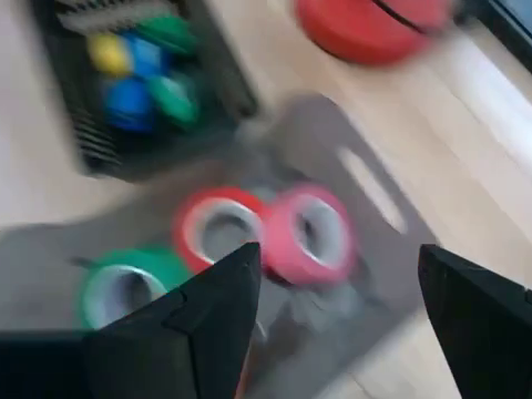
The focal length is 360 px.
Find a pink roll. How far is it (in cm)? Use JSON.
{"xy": [309, 239], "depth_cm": 22.7}
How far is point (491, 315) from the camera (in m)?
0.07
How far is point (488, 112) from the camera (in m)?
0.35
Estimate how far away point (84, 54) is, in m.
0.28
